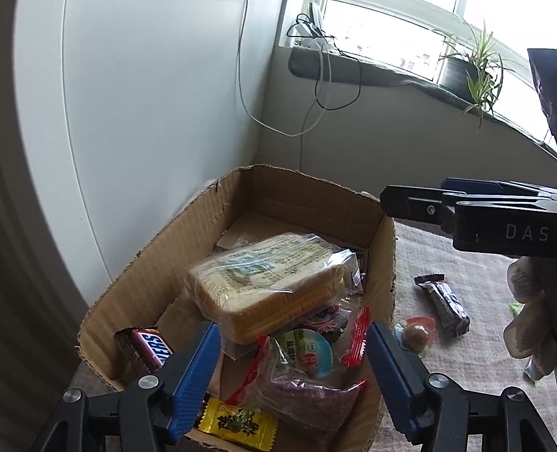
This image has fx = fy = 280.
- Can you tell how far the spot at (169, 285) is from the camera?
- 21.3 centimetres
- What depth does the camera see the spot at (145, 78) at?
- 19.8 centimetres
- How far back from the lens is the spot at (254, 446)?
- 12.9 centimetres
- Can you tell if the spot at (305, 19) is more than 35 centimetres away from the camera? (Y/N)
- Y
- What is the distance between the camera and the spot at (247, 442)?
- 13.0 centimetres
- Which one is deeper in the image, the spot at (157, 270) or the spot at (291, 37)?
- the spot at (291, 37)
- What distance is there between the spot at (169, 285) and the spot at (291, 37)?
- 72.8 centimetres
